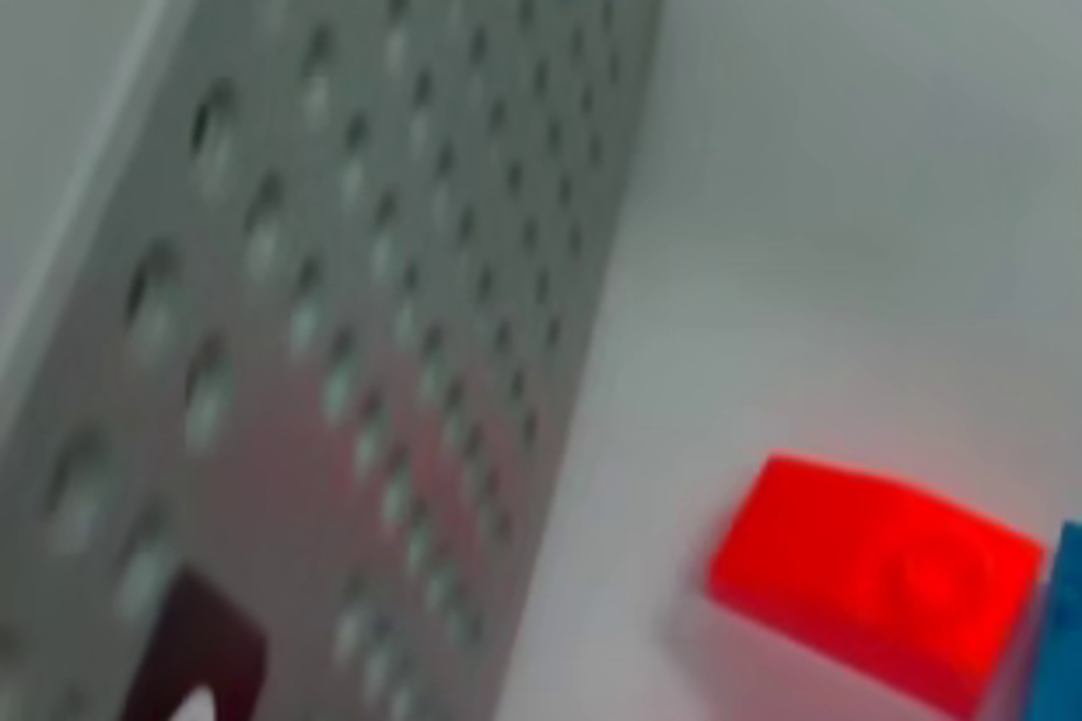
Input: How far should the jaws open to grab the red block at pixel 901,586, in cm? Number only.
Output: 2.0
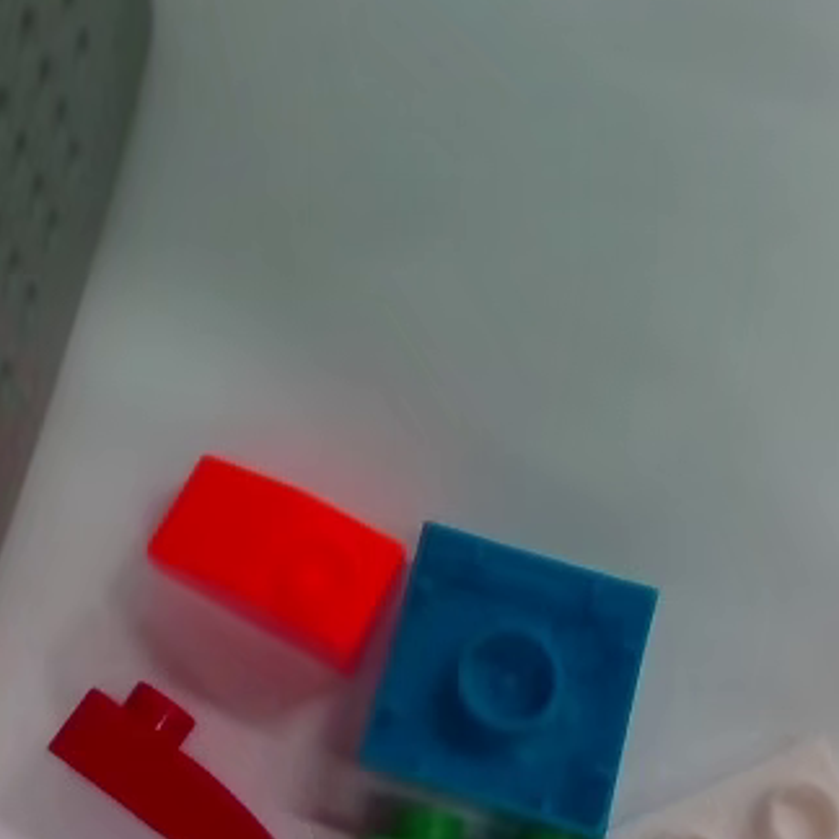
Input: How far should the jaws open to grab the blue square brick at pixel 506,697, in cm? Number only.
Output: 3.1
